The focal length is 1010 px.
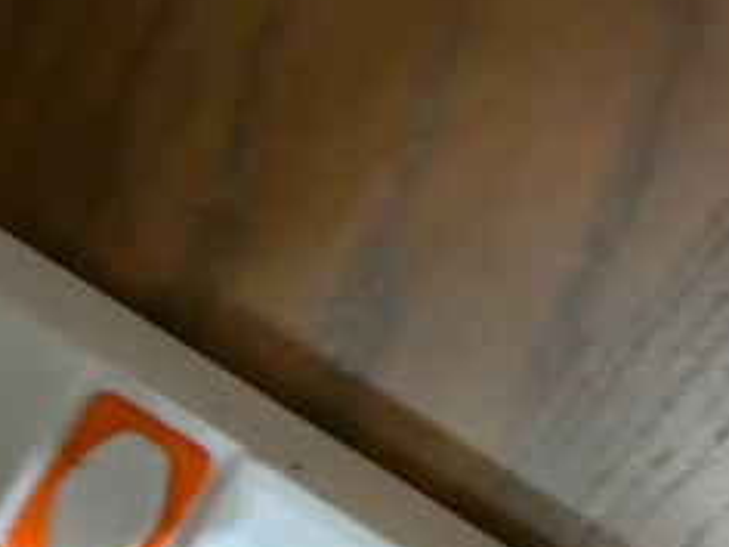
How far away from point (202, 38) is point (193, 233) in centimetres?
2.3

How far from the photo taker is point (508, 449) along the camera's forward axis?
13.1cm

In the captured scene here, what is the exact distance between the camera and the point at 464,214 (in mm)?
122

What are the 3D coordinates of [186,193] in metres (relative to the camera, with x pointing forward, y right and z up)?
(0.119, -0.021, 0.010)

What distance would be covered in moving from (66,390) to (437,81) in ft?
0.176

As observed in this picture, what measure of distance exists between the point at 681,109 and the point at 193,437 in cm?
6.5

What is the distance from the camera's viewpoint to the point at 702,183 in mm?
122

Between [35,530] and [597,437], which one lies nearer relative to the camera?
[35,530]

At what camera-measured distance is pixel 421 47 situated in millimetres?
116

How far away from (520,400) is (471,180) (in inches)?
1.13

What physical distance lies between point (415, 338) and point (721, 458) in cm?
4.1

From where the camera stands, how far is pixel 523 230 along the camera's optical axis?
0.404 feet

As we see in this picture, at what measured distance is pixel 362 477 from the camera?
122 millimetres

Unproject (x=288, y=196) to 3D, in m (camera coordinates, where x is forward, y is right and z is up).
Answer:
(0.120, -0.009, 0.009)

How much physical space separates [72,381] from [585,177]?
2.46 inches

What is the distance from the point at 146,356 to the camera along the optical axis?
112 mm

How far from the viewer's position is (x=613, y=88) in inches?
4.66

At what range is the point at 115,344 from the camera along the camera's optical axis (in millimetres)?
110

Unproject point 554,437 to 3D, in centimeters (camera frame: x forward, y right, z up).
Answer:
(13.1, 2.3, -2.1)

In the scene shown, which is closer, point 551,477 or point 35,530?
point 35,530
